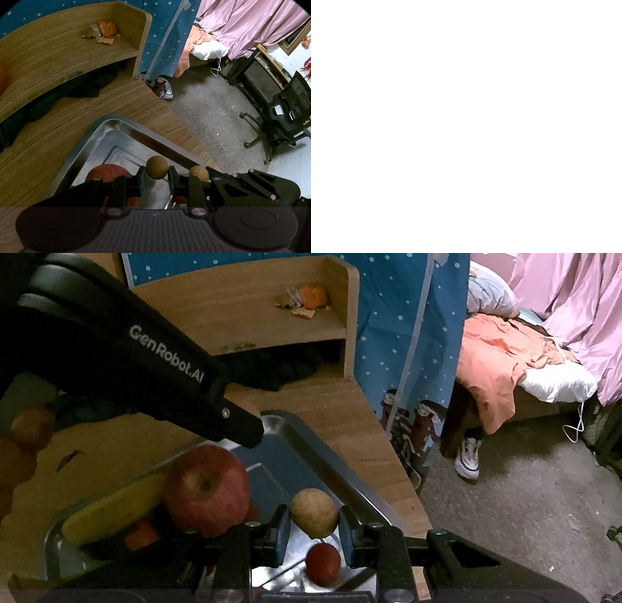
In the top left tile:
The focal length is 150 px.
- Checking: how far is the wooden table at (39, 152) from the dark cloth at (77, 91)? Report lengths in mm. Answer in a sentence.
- The wooden table at (39, 152) and the dark cloth at (77, 91) are 121 mm apart.
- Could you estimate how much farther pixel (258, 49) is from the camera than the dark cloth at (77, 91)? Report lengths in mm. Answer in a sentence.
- The additional distance from the camera to pixel (258, 49), beyond the dark cloth at (77, 91), is 945 mm.
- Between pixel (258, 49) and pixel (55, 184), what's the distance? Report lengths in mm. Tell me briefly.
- The 3D distance between pixel (258, 49) and pixel (55, 184) comes to 2004 mm.
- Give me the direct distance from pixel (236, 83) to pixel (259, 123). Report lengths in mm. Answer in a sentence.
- Measured in 3D, the distance from pixel (236, 83) to pixel (259, 123) is 715 mm.
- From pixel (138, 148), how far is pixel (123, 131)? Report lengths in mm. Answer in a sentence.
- A string stretched from pixel (138, 148) to pixel (123, 131) would measure 35 mm.
